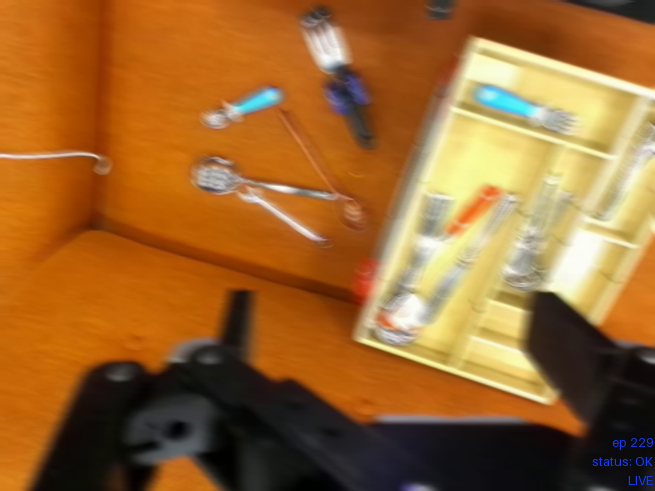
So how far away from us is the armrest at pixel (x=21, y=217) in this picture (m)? 0.805
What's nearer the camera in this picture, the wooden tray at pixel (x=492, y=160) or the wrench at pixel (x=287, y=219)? wooden tray
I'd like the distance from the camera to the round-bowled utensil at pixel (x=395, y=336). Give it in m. 0.765
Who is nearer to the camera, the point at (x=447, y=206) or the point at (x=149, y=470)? point at (x=149, y=470)
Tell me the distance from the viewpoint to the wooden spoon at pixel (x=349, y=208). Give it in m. 0.843
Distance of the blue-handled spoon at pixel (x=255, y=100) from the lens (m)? 0.779
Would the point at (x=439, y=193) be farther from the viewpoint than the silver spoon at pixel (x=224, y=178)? No
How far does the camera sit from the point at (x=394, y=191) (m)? 0.839
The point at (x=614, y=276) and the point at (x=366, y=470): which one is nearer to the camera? point at (x=366, y=470)
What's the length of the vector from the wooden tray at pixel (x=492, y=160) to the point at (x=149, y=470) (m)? 0.660
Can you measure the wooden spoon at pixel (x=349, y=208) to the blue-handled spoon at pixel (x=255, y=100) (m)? 0.231
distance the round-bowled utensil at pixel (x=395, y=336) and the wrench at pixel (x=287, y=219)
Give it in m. 0.272
